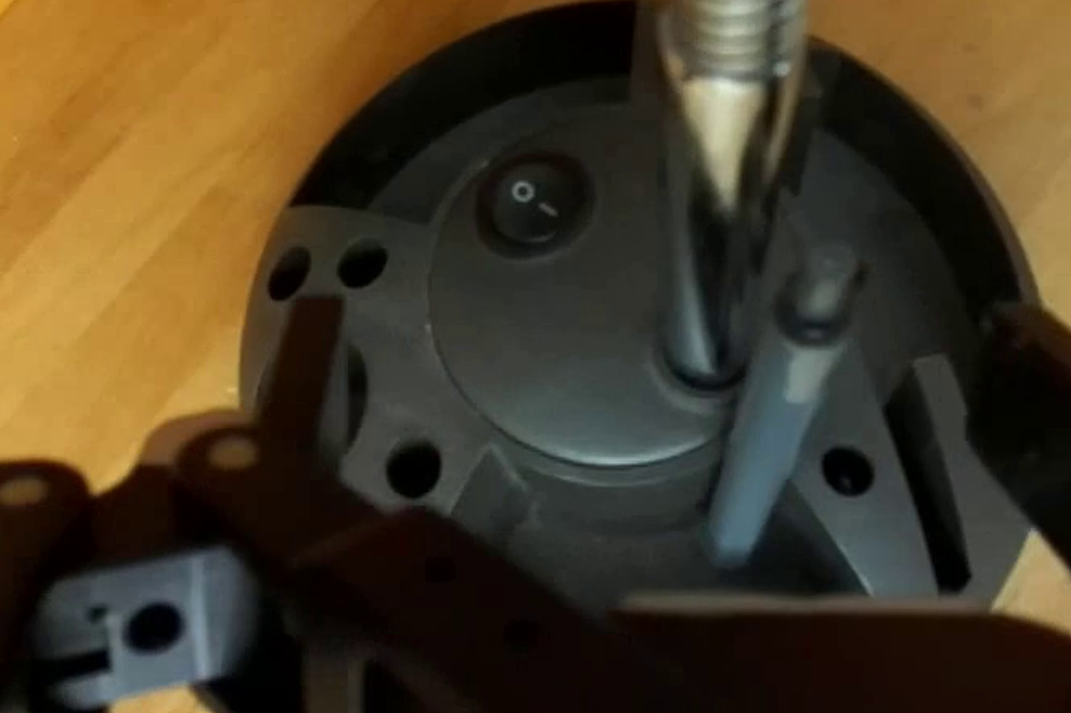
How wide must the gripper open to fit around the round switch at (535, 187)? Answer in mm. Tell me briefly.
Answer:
In reality, the round switch at (535, 187) is 19 millimetres wide.
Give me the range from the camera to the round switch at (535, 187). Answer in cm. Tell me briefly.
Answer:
The z-distance from the camera to the round switch at (535, 187) is 20 centimetres.
